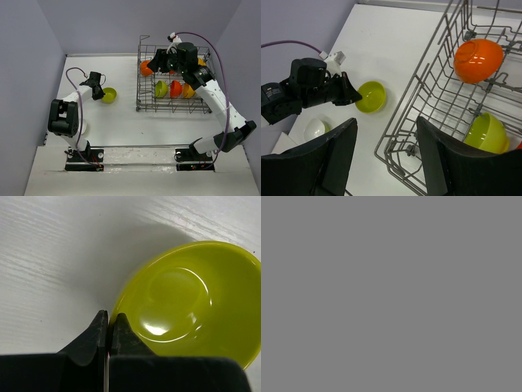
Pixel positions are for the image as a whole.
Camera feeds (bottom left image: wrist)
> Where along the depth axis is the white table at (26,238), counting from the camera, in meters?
It's roughly 0.146 m from the lens.
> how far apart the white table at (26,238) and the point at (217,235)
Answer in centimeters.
roughly 14.0 cm
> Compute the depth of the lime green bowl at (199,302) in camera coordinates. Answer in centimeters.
The lime green bowl at (199,302) sits about 17.9 cm away.
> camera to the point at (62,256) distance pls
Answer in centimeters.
About 15.5 cm.
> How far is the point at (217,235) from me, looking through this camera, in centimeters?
I'd say 16.9 cm.
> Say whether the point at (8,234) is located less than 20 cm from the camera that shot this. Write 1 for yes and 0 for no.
1
